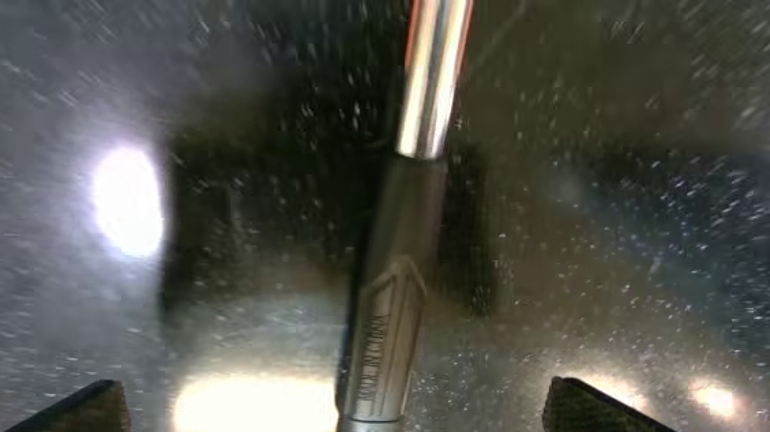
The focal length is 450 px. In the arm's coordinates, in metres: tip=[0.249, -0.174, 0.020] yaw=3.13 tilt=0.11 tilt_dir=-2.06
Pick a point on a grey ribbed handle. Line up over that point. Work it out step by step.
Grey ribbed handle: at (383, 320)
Where the gripper would land: (335, 335)
Offset right in the image ≈ 0.011 m
Offset up in the image ≈ 0.009 m
Image right, in the arm's axes = (cos(yaw), sin(yaw)) = (cos(3.13), sin(3.13)) = (-1.000, 0.012)
Image up, in the arm's axes = (-sin(yaw), cos(yaw)) = (-0.012, -1.000)
Move = offset right × image right + offset up × image up = 0.011 × (-1.000, 0.012) + 0.009 × (-0.012, -1.000) = (-0.011, -0.009) m
Target = tip + move = (0.249, -0.174) + (-0.011, -0.009) = (0.238, -0.183) m
Distance to move = √((-0.011)² + (-0.009)²) = 0.014 m
Already lined up (within 0.02 m)? 0.014 < 0.02, so yes
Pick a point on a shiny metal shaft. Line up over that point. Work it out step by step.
Shiny metal shaft: at (434, 68)
Where the gripper would land: (335, 335)
Offset right in the image ≈ 0.018 m
Offset up in the image ≈ 0.066 m
Image right, in the arm's axes = (cos(yaw), sin(yaw)) = (cos(3.13), sin(3.13)) = (-1.000, 0.012)
Image up, in the arm's axes = (-sin(yaw), cos(yaw)) = (-0.012, -1.000)
Move = offset right × image right + offset up × image up = 0.018 × (-1.000, 0.012) + 0.066 × (-0.012, -1.000) = (-0.019, -0.066) m
Target = tip + move = (0.249, -0.174) + (-0.019, -0.066) = (0.230, -0.240) m
Distance to move = √((-0.019)² + (-0.066)²) = 0.069 m
Already lined up (within 0.02 m)? 0.069 ≥ 0.02, so no
